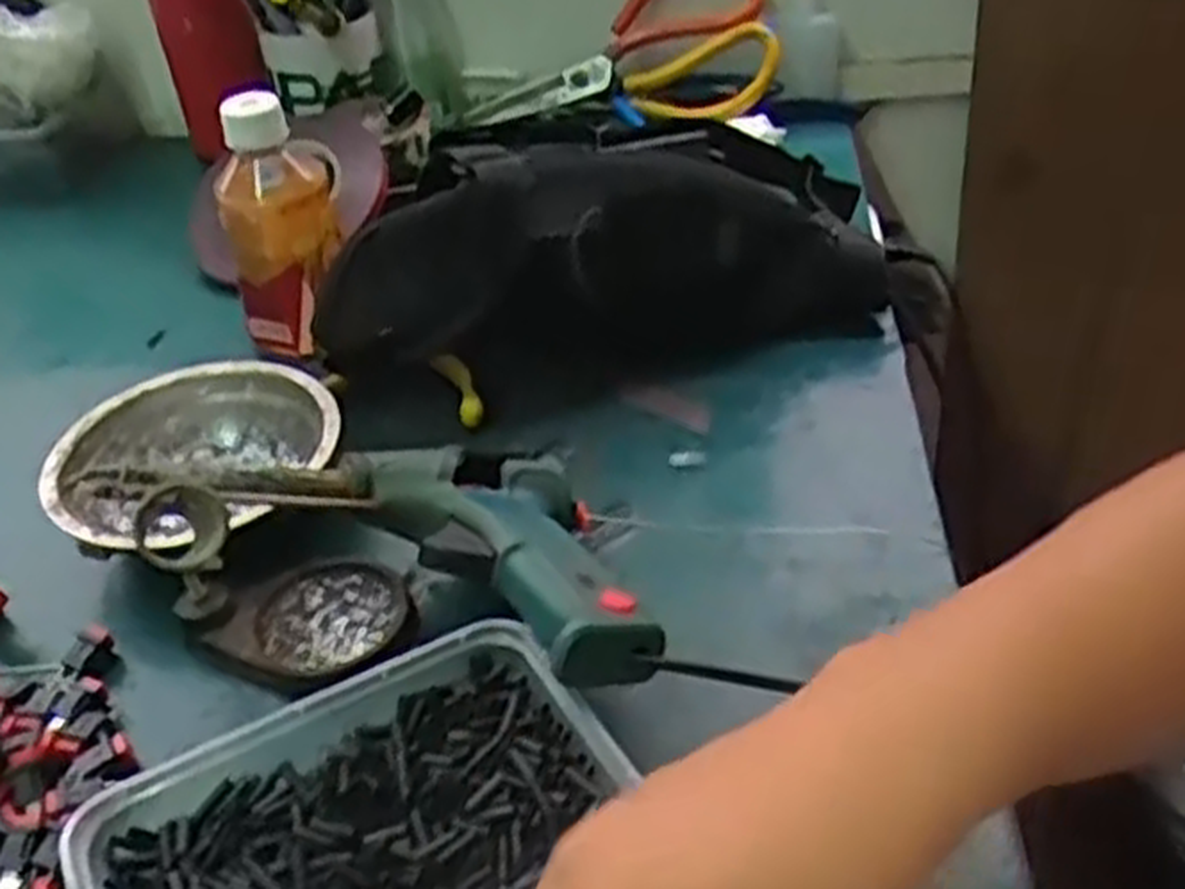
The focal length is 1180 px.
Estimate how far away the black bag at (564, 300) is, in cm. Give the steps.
Edge pixels: (326, 365), (846, 224)
Real size: about 27.1 cm
Size in pixels = sqrt((846 - 326)^2 + (365 - 224)^2) = 539 px
Depth = focal length * real size / size in pixels = 1180 * 27.1 / 539 = 59.3 cm
